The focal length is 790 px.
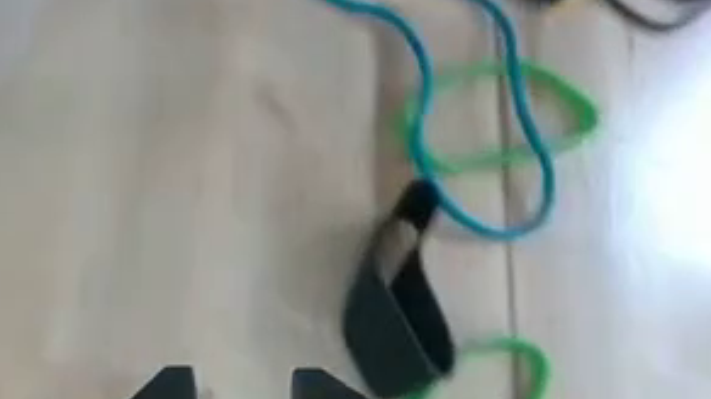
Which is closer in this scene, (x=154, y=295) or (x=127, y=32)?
(x=154, y=295)

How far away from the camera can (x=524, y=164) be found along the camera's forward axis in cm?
27.0

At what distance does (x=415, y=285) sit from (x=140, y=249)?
72mm

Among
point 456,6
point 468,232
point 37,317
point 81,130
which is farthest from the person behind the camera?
point 456,6

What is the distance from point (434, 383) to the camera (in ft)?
0.67

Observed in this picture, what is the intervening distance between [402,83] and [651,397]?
0.12m

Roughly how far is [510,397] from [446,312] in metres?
0.03

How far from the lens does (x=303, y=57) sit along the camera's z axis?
0.25m

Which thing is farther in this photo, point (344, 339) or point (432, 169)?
point (432, 169)

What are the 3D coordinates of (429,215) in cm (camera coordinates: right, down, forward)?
(1.9, 0.5, 22.6)

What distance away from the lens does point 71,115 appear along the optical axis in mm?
209

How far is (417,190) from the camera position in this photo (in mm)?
222

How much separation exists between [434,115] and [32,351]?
0.14 metres

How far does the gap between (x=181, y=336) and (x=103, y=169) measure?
5.0 centimetres

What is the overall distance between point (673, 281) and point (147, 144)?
17.3 cm

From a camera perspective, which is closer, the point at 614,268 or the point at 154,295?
the point at 154,295

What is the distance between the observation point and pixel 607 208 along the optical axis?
0.28 meters

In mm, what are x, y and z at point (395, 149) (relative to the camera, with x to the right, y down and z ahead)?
(11, -15, 251)

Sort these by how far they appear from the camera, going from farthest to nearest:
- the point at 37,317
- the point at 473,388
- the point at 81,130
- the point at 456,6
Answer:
the point at 456,6 > the point at 473,388 > the point at 81,130 > the point at 37,317

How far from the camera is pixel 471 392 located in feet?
0.75

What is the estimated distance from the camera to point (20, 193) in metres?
0.19

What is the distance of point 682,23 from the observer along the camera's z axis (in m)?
0.33

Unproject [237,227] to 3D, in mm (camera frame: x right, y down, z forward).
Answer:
(-33, 8, 218)
